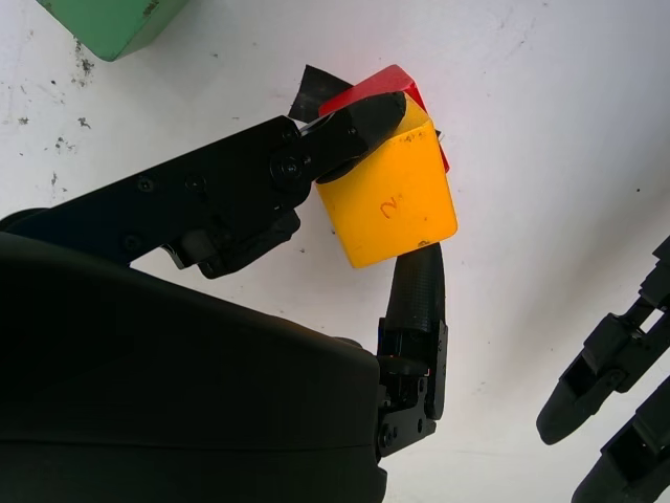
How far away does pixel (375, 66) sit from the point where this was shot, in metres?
Approx. 0.219 metres.
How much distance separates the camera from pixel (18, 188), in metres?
Approx. 0.240 metres.
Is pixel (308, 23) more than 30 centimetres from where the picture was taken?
No.
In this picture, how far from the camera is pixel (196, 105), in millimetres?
Approx. 222 millimetres.
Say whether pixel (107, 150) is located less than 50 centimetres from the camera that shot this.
Yes.
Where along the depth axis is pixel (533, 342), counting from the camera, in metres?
Approx. 0.352 metres.
